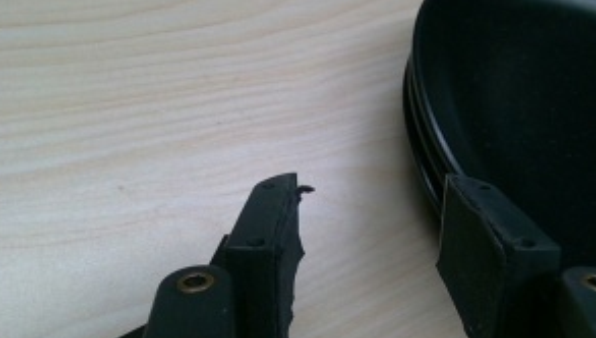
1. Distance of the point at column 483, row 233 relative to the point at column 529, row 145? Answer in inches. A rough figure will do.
5 inches
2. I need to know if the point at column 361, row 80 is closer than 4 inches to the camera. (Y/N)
N
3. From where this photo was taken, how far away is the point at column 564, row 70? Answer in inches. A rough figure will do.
8 inches
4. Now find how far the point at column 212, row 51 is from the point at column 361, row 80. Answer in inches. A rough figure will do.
3 inches
